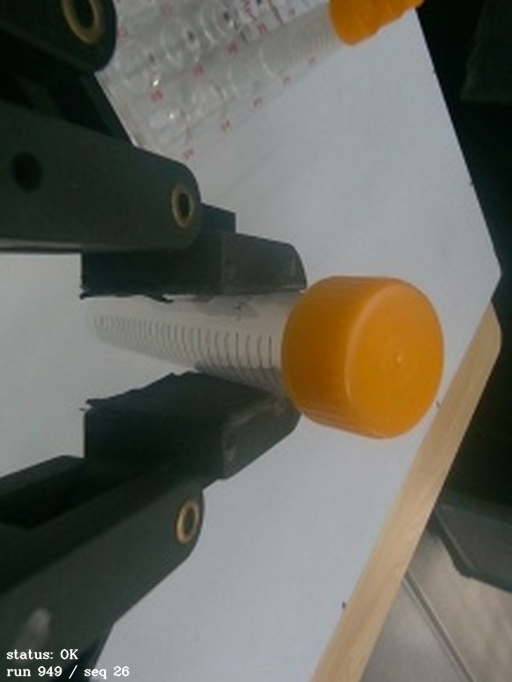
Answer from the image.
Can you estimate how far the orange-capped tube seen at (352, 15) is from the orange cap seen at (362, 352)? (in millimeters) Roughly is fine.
179 millimetres

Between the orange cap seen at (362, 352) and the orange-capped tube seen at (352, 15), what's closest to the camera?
The orange cap

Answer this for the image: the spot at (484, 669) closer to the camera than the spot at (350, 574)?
No

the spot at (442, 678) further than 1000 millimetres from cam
Yes

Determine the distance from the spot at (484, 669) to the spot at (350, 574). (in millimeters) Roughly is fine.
2579 millimetres

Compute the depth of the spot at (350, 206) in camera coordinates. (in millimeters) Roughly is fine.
386 millimetres

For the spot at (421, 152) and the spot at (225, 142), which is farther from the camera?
The spot at (421, 152)

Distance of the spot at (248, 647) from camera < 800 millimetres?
Yes

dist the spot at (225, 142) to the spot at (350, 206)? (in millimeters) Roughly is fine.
127 millimetres

